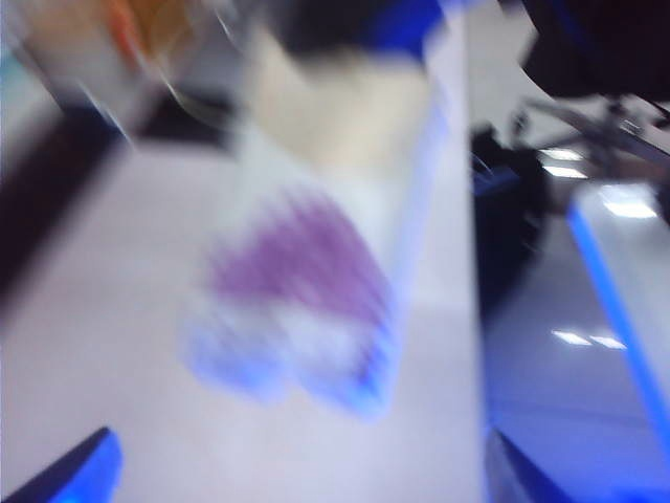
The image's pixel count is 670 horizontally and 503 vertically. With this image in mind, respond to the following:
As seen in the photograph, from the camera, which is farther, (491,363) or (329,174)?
(491,363)

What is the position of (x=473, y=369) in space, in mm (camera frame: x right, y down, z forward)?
(78, 70, 285)

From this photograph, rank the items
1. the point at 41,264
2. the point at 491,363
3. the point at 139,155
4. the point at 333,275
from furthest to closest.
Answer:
the point at 491,363 → the point at 139,155 → the point at 41,264 → the point at 333,275

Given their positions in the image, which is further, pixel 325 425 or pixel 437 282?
pixel 437 282

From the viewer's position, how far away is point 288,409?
274mm

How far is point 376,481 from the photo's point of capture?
0.247m

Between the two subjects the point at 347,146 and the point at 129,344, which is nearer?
the point at 347,146

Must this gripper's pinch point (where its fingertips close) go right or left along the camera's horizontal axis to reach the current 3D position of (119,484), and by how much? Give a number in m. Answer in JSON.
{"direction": "left", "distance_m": 0.109}

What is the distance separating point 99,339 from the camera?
30.7 cm

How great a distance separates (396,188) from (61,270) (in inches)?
12.56

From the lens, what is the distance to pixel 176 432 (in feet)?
0.877

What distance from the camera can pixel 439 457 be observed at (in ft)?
0.832

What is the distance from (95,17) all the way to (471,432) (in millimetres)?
446

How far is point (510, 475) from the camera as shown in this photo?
0.083 m

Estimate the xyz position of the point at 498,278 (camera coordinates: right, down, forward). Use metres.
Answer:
(0.341, 0.056, 1.047)

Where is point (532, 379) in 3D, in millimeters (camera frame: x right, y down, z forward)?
(398, 268, 1009)

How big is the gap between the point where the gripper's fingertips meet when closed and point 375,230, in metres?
0.048

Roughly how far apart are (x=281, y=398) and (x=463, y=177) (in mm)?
234

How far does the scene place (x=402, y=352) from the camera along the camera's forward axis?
29.5cm

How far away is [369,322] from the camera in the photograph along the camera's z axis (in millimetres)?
100

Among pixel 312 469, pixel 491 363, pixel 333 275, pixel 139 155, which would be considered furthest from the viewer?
pixel 491 363

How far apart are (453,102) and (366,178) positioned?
1.293 ft

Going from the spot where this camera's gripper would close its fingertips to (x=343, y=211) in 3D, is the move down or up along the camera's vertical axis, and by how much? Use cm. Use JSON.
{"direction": "up", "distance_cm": 4.7}

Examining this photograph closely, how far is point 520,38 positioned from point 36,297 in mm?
1882

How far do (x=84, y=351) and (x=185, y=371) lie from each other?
0.069 m

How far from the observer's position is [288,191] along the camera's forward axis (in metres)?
0.110

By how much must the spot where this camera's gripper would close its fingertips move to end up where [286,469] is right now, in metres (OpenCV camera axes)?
(-0.021, 0.077, 0.158)
